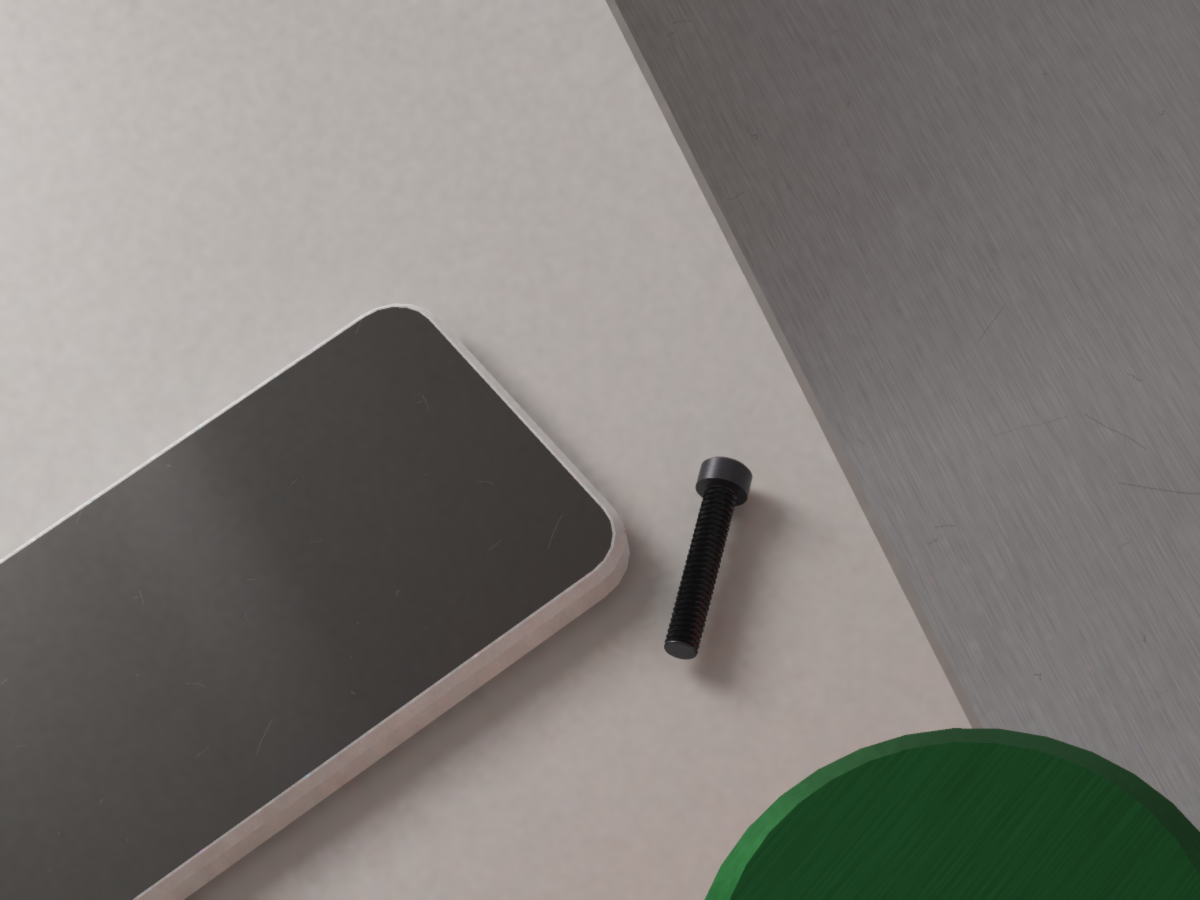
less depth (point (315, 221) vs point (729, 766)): Point (729, 766).
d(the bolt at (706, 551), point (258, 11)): 16.7 centimetres.
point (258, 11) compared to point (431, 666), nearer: Point (431, 666).
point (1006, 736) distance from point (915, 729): 13.7 centimetres.
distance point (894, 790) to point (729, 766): 14.3 centimetres.
